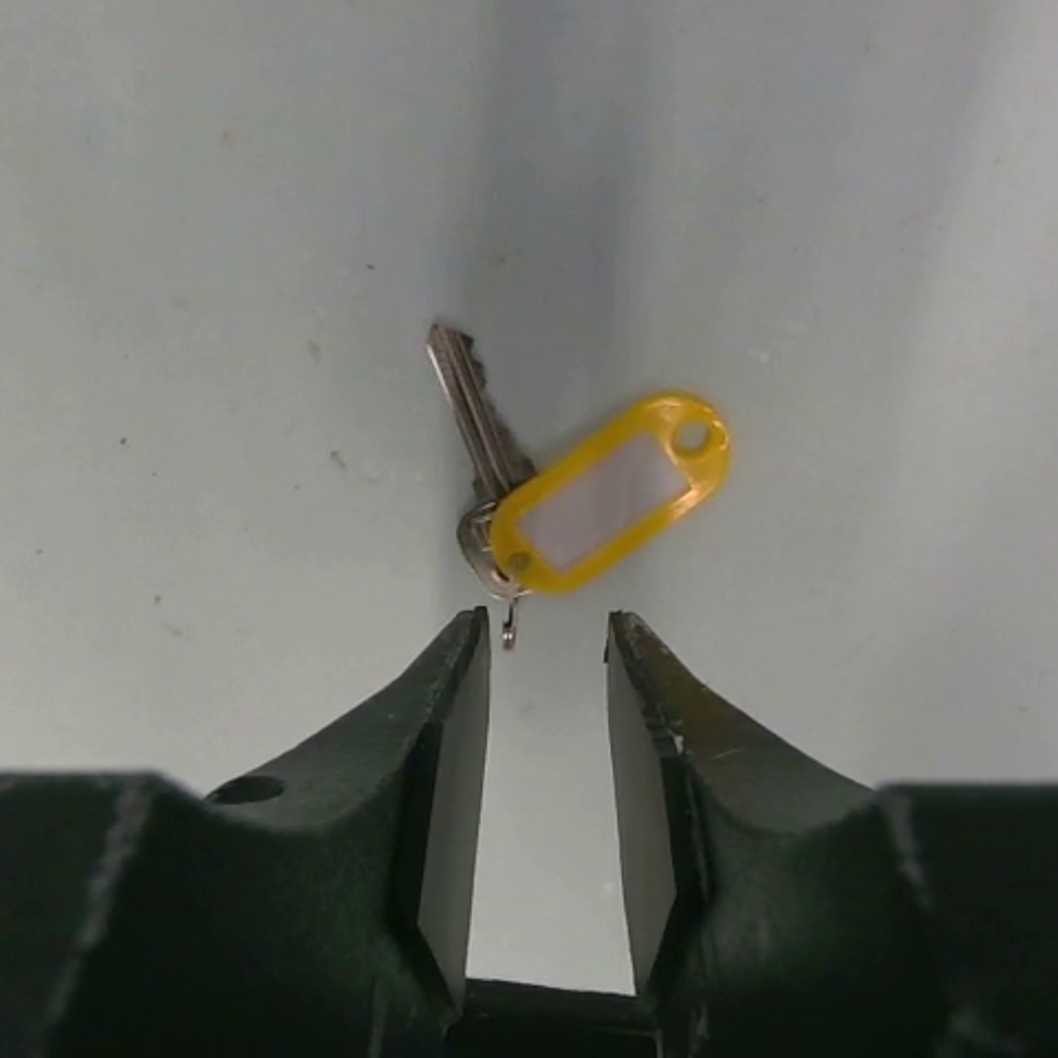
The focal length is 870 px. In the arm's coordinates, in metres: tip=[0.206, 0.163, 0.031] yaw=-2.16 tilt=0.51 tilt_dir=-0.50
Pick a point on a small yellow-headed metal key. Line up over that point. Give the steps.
Small yellow-headed metal key: at (640, 474)
Going straight down, the gripper lands at: (555, 575)
Offset right in the picture ≈ 0.016 m
Offset up in the picture ≈ 0.021 m
Picture right, in the arm's axes = (cos(yaw), sin(yaw)) = (cos(-2.16), sin(-2.16)) = (-0.556, -0.831)
Picture up, in the arm's axes = (-sin(yaw), cos(yaw)) = (0.831, -0.556)
Move = offset right × picture right + offset up × picture up = 0.016 × (-0.556, -0.831) + 0.021 × (0.831, -0.556) = (0.009, -0.025) m
Goal = tip + move = (0.206, 0.163) + (0.009, -0.025) = (0.215, 0.138) m
Distance to move = √(0.009² + (-0.025)²) = 0.027 m
Lined up already (within 0.02 m)? 0.027 ≥ 0.02, so no
